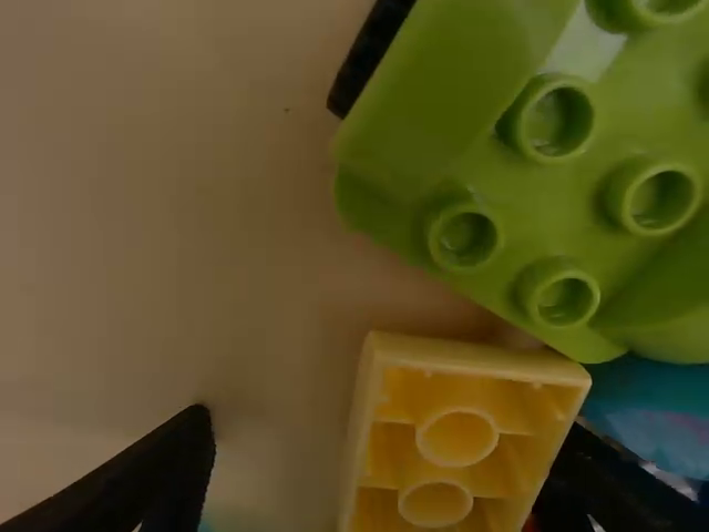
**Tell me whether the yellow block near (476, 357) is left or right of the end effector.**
With the gripper as reference, the yellow block near (476, 357) sits to the right.

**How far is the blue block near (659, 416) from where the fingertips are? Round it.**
From the end effector fingertips to the blue block near (659, 416) it is 5cm.

